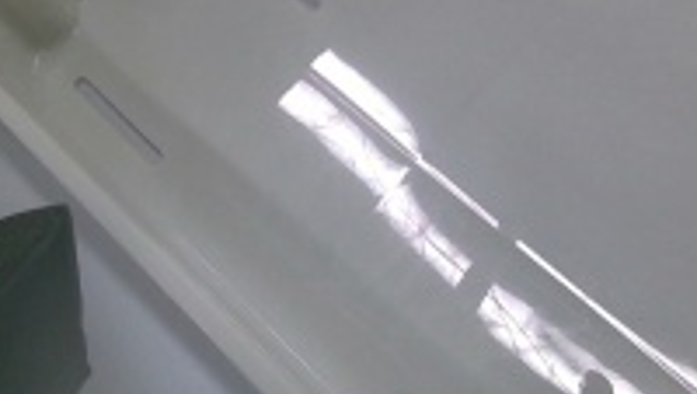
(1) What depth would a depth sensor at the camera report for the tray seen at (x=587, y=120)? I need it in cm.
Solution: 17.5 cm
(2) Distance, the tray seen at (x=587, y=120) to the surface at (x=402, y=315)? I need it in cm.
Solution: 6.2 cm
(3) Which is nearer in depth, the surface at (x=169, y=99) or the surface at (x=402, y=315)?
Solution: the surface at (x=402, y=315)
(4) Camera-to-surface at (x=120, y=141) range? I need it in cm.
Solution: 19.1 cm
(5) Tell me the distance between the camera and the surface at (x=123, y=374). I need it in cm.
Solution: 17.2 cm
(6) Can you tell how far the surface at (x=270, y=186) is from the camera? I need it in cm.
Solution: 18.1 cm
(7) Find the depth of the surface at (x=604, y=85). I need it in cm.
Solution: 17.7 cm
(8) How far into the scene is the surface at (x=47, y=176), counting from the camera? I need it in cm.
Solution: 19.2 cm
